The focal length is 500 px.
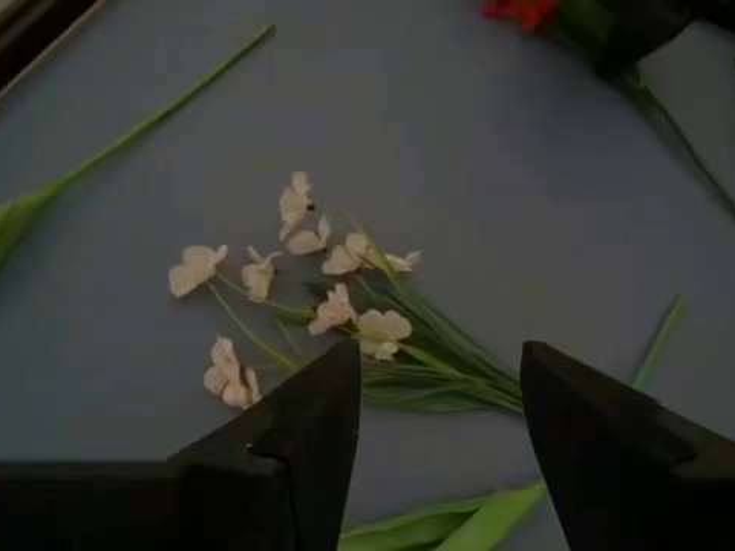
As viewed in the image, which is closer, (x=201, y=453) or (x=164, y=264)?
(x=201, y=453)

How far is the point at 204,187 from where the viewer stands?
0.313m

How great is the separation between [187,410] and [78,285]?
0.301 ft

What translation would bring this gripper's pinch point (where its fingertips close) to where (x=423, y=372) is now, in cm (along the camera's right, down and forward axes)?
(1.3, 3.3, 16.2)

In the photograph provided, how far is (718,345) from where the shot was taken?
319 millimetres

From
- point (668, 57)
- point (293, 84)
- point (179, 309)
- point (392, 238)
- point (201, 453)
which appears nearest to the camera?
point (201, 453)

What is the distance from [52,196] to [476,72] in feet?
1.016

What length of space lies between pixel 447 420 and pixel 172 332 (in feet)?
0.510

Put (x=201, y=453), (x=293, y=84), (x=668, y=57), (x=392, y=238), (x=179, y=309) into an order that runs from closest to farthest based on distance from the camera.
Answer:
(x=201, y=453)
(x=179, y=309)
(x=392, y=238)
(x=293, y=84)
(x=668, y=57)

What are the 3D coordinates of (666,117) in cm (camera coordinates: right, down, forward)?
(25.8, -13.7, 40.9)

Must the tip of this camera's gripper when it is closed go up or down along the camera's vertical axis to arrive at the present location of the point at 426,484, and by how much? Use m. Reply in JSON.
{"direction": "down", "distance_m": 0.088}

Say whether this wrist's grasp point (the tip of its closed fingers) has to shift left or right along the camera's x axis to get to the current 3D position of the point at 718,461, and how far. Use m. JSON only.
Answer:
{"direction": "right", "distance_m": 0.023}

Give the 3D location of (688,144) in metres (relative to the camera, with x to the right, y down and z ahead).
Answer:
(0.272, -0.111, 0.400)

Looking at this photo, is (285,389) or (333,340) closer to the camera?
(285,389)

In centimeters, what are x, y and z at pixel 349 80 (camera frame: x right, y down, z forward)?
(-1.3, -14.5, 37.1)

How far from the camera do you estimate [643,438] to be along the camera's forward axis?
0.200 ft

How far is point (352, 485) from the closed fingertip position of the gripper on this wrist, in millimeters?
166

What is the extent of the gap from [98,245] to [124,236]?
0.046 feet

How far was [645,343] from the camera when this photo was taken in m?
0.310

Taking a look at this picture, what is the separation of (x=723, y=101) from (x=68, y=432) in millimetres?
559

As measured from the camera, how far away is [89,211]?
294mm

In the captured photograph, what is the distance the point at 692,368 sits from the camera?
308mm

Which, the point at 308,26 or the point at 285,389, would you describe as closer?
the point at 285,389

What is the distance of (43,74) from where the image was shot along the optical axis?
13.09 inches

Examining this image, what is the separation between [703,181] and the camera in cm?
38.4

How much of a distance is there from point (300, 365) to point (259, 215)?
99 mm

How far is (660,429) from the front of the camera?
0.206ft
